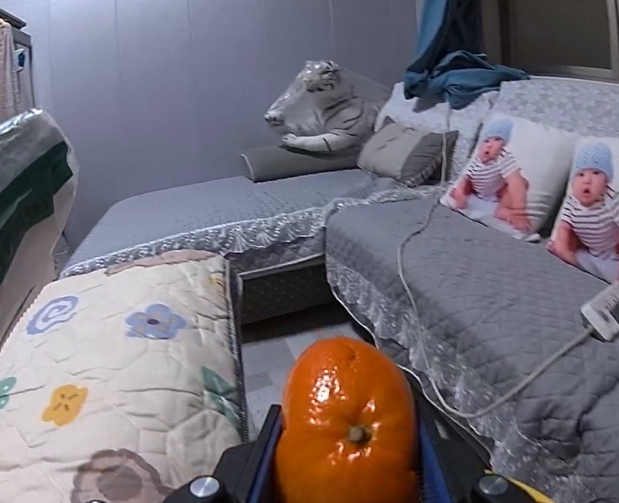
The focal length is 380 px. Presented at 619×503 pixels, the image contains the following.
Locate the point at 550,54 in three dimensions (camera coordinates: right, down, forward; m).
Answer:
(1.104, -1.027, 1.408)

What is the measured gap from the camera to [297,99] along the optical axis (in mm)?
1825

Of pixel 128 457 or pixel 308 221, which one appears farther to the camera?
pixel 308 221

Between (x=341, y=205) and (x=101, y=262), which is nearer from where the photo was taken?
(x=101, y=262)

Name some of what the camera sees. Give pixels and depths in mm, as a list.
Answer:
- quilt [111, 370]: 353 mm

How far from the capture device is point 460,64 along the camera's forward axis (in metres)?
1.484

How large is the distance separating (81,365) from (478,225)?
1025 millimetres

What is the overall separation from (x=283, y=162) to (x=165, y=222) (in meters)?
0.753

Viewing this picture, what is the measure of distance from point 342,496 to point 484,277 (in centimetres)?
73.1

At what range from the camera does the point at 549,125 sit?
979 mm

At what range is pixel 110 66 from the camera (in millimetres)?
1695

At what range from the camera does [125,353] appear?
1.246 ft

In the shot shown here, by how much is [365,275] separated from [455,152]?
0.792m

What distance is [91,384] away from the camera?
33.3 centimetres

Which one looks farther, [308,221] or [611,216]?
[308,221]

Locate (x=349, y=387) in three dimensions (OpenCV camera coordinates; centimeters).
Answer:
(1.0, 3.5, 9.4)

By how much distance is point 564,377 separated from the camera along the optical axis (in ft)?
1.442

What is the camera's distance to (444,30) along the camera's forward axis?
1.483m
